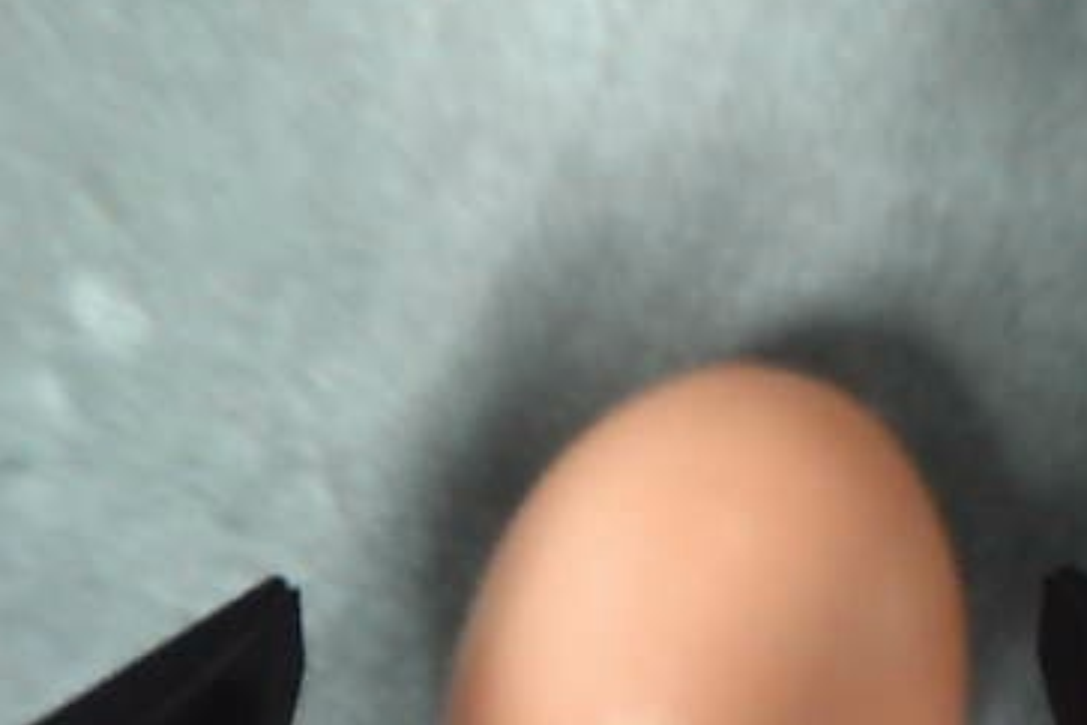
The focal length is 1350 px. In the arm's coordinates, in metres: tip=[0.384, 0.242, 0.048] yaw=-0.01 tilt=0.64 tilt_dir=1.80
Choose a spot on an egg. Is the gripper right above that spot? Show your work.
Egg: pixel (711, 690)
Spot straight below the gripper: (678, 616)
Gap right in the image ≈ 0.005 m
Gap up in the image ≈ -0.006 m
Image right, in the arm's axes = (cos(yaw), sin(yaw)) = (cos(-0.01), sin(-0.01)) = (1.000, -0.010)
Image up, in the arm's axes = (-sin(yaw), cos(yaw)) = (0.010, 1.000)
Move = gap right * image right + gap up * image up = 0.005 * (1.000, -0.010) + (-0.006) * (0.010, 1.000) = (0.005, -0.006) m
Goal = tip + move = (0.384, 0.242) + (0.005, -0.006) = (0.389, 0.236) m
Distance to move = sqrt(0.005^2 + (-0.006)^2) = 0.008 m
Lined up (within 0.02 m)? 0.008 < 0.02, so yes
